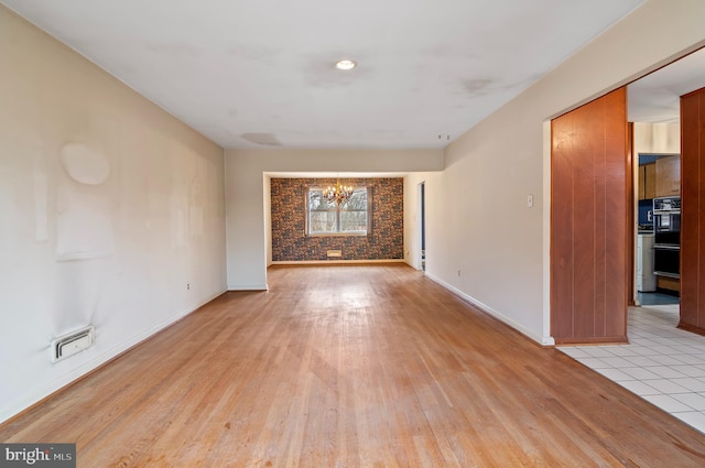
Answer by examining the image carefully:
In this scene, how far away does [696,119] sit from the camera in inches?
135

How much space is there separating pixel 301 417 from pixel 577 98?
10.1 feet

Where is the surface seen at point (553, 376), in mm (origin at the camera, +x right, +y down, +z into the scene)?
(1503, 1062, 2471)

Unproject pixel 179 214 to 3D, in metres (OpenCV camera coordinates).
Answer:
(-2.15, -0.25, 4.10)

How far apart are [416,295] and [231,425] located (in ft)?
12.8

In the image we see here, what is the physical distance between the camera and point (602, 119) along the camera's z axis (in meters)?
3.05

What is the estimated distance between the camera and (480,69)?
2.87m

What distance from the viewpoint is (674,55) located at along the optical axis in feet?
6.11

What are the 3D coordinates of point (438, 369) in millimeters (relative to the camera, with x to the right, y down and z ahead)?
(682, 1068, 2605)

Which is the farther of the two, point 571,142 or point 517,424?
point 571,142

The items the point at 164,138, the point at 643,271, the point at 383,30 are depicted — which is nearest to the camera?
the point at 383,30

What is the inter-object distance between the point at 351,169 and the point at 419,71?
3077 mm

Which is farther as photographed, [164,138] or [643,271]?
[643,271]

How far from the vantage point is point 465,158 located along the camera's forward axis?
497 cm

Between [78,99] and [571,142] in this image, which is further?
[571,142]

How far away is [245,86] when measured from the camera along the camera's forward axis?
10.3ft

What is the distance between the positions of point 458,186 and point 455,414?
13.0ft

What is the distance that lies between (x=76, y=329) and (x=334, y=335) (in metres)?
2.15

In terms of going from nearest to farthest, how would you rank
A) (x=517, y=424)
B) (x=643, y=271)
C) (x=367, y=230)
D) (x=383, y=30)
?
(x=517, y=424)
(x=383, y=30)
(x=643, y=271)
(x=367, y=230)

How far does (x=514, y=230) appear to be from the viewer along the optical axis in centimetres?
357

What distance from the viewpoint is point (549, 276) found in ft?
10.1

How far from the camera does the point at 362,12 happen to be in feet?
6.75

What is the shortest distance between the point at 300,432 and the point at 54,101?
2.74m
